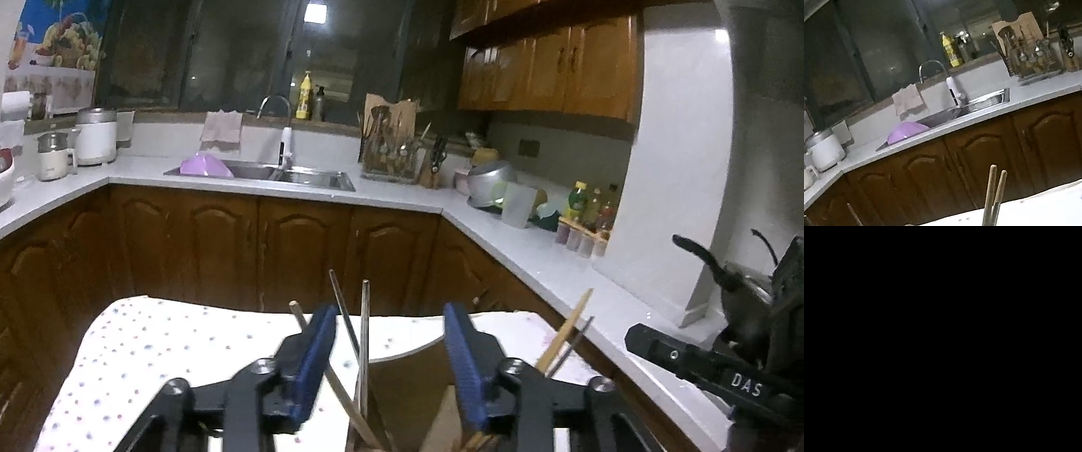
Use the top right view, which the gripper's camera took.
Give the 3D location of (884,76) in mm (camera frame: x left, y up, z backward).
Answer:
(486, 319, -2037)

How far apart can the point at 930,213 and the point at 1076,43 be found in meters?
1.424

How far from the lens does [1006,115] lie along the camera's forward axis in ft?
3.753

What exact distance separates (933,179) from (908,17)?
50.45 inches

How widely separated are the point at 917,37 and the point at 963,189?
1.213m

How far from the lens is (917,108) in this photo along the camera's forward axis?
1828mm

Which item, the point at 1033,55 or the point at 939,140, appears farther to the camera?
the point at 1033,55

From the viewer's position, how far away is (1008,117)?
3.750 ft

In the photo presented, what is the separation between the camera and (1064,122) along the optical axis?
3.525ft

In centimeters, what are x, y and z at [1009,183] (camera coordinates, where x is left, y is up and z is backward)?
(-34.4, -35.7, -122.0)

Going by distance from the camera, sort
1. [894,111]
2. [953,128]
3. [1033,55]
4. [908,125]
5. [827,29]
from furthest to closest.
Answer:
1. [827,29]
2. [894,111]
3. [908,125]
4. [1033,55]
5. [953,128]

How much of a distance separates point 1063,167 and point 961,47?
1.033 m

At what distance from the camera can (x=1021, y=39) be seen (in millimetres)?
1394

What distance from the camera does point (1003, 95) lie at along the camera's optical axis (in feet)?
4.536

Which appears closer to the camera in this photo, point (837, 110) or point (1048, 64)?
point (1048, 64)

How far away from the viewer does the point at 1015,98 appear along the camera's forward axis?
3.958 feet

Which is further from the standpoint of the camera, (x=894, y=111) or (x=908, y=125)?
(x=894, y=111)

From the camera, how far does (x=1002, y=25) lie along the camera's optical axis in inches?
57.48

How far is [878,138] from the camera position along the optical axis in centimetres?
189.3

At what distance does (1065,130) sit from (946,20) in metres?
1.204

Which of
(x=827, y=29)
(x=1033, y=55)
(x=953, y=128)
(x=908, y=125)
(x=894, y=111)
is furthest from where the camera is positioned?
(x=827, y=29)

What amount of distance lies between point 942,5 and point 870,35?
0.640 meters

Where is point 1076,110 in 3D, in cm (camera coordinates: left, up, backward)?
(-61.2, 3.3, -104.7)
